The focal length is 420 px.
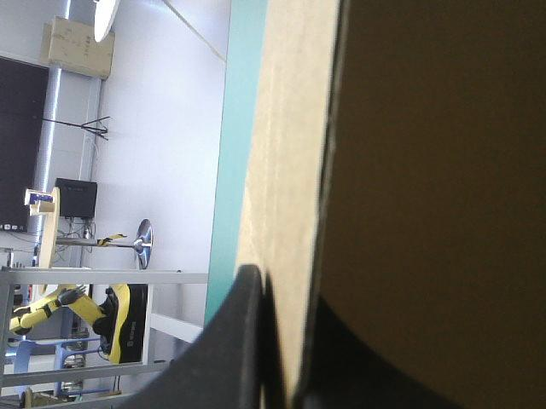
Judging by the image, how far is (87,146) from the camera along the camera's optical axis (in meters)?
4.314

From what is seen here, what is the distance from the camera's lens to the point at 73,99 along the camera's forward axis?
169.53 inches

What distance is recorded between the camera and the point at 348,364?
2.74 inches

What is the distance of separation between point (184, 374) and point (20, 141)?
467.9cm

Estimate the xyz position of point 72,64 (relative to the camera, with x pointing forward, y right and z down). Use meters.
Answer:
(4.123, -1.902, -1.158)

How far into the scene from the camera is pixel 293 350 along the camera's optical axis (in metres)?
0.072

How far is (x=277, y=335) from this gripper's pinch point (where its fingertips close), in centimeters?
3.7

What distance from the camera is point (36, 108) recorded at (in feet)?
13.717

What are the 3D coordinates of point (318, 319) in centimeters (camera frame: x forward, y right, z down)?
(8.5, 1.0, 2.7)

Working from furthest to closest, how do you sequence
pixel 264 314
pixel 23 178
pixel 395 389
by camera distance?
pixel 23 178 → pixel 264 314 → pixel 395 389

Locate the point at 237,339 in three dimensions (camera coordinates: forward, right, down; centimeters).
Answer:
(7.8, -0.6, 2.9)

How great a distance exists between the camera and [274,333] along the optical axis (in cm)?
8.7

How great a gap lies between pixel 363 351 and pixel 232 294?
3.4 cm

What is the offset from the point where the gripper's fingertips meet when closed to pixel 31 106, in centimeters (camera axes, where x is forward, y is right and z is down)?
(404.0, -232.6, -79.0)

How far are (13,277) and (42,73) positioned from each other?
11.806 ft

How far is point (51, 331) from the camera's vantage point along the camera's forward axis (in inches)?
123.30

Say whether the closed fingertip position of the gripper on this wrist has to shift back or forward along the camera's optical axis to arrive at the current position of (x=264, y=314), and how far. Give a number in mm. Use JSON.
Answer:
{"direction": "back", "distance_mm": 27}

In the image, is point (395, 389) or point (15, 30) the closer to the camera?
point (395, 389)

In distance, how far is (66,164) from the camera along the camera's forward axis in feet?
13.814

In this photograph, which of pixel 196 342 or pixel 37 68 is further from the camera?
pixel 37 68

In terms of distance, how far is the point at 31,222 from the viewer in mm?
4045

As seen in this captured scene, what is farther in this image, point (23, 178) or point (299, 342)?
point (23, 178)

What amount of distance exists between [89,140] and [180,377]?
464.6 cm

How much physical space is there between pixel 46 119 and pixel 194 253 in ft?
9.190

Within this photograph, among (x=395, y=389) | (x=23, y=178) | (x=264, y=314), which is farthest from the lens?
(x=23, y=178)

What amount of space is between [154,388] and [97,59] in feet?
15.379
